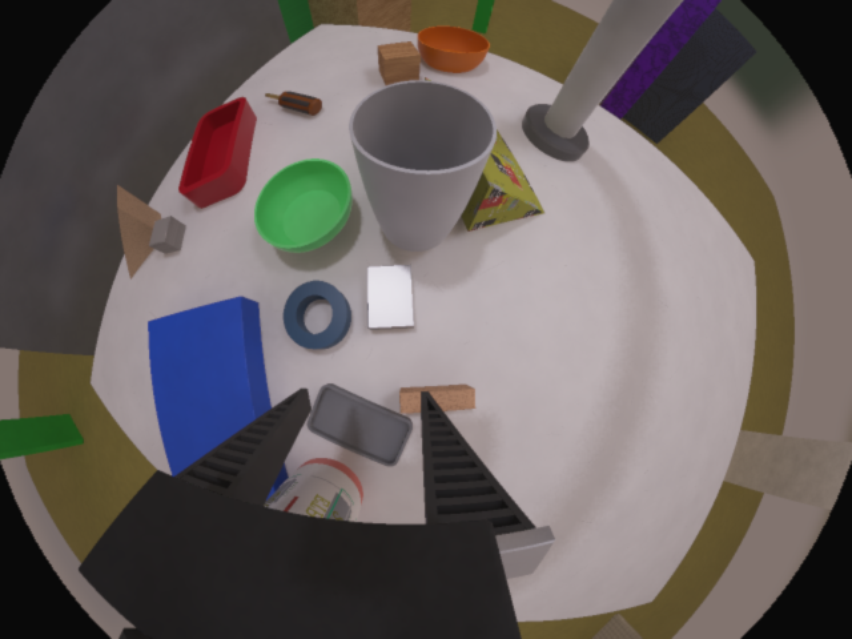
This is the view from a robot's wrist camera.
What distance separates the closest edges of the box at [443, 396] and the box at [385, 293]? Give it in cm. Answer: 5
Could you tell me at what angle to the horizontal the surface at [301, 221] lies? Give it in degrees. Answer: 0
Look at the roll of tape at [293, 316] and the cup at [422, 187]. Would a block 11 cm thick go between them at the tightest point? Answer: No
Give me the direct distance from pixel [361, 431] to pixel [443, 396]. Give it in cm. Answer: 8
